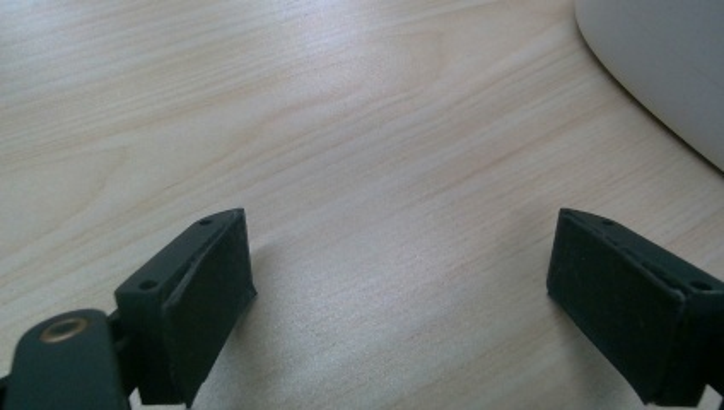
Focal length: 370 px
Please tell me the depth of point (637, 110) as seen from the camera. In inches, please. Point (637, 110) sits 6.2 inches from the camera.
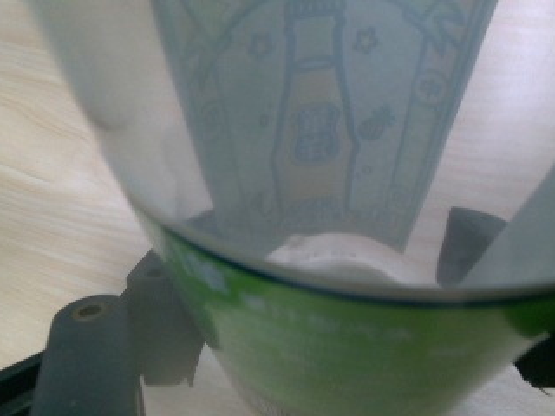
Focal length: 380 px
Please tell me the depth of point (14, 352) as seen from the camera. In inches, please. Point (14, 352) sits 5.6 inches from the camera.
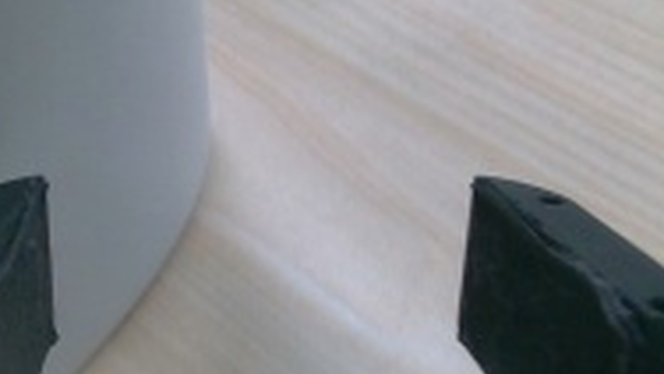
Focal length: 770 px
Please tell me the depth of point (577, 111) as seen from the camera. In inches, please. Point (577, 111) sits 8.7 inches from the camera.
